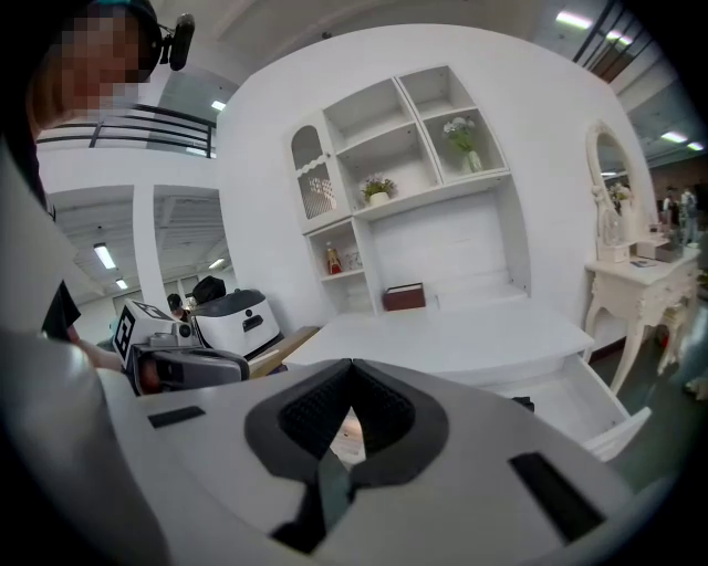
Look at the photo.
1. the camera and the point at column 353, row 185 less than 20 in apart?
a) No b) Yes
a
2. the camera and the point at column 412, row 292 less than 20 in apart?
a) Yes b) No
b
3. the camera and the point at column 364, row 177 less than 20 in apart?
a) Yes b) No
b
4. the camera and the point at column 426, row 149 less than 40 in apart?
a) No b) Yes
b
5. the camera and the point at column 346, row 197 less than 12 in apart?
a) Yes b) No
b
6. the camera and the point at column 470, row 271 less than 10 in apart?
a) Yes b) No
b
